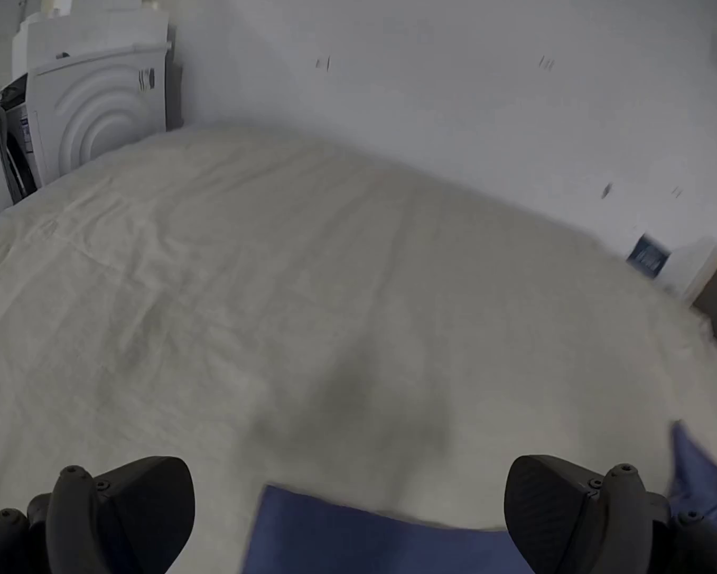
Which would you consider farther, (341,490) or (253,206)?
(253,206)

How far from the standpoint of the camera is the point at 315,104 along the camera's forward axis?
2.864 ft

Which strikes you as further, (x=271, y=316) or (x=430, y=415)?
(x=271, y=316)

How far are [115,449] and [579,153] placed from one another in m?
1.150

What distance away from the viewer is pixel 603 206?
2.451ft

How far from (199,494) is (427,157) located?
0.964m

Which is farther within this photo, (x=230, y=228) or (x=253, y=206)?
(x=253, y=206)

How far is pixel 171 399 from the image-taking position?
0.663 feet

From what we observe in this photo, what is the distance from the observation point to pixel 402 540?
0.156 metres

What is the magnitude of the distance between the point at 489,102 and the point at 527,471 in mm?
941

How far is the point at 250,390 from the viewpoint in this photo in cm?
22.5

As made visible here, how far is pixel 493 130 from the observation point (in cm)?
76.3

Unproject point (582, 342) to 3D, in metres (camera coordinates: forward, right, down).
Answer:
(0.360, 0.332, 0.074)

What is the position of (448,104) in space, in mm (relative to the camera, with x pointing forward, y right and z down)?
(763, 266, -542)

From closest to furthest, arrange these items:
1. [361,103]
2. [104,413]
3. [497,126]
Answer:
[104,413] < [497,126] < [361,103]

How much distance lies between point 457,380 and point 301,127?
96.2 centimetres

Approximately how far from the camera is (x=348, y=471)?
0.627 ft

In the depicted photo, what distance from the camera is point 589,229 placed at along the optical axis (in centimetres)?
80.5

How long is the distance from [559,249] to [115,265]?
844mm

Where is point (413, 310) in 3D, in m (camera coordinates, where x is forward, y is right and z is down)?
(0.335, 0.063, 0.026)

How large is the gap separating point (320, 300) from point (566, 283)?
468 millimetres

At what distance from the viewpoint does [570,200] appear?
78.5cm

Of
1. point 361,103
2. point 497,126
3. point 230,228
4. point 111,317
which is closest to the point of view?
point 111,317
